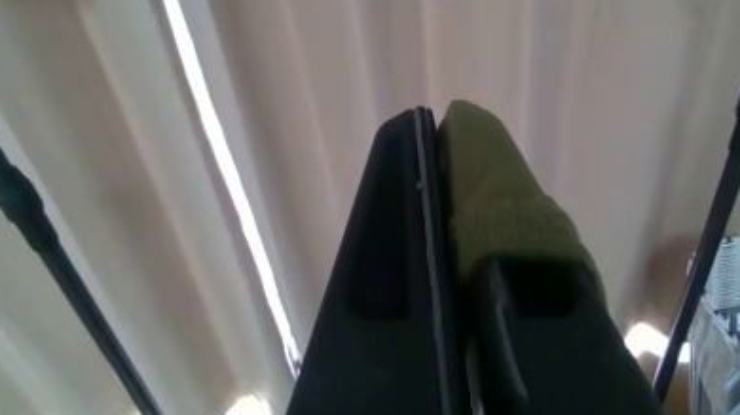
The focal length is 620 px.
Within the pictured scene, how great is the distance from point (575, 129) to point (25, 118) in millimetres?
696

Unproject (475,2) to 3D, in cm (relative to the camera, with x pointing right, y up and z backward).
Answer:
(12.0, 23.6, -69.7)

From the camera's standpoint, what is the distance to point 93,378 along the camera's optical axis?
3.692 feet

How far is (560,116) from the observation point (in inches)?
33.10

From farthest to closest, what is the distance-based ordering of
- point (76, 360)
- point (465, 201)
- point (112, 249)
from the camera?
1. point (76, 360)
2. point (112, 249)
3. point (465, 201)

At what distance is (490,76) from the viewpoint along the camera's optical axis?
75.5 centimetres

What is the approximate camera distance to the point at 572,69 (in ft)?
2.602

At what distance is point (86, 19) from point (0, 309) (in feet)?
1.560

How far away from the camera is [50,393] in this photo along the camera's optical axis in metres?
1.092

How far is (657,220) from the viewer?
101.2cm

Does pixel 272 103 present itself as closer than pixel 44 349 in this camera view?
Yes

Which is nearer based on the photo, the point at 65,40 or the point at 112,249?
the point at 65,40

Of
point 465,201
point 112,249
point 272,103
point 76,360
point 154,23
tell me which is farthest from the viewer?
point 76,360

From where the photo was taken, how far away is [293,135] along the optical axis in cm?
81.0

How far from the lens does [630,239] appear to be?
1030 millimetres

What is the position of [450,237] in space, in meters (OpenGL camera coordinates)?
(0.012, -0.004, -0.093)

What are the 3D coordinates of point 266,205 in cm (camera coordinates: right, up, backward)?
(-13.9, 0.5, -85.2)

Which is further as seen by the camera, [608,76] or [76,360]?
[76,360]

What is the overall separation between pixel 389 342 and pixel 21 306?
3.324 ft

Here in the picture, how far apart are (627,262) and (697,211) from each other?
0.142m

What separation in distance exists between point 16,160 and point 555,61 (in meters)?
0.649

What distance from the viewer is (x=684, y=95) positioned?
0.840 metres

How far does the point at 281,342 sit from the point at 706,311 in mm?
653
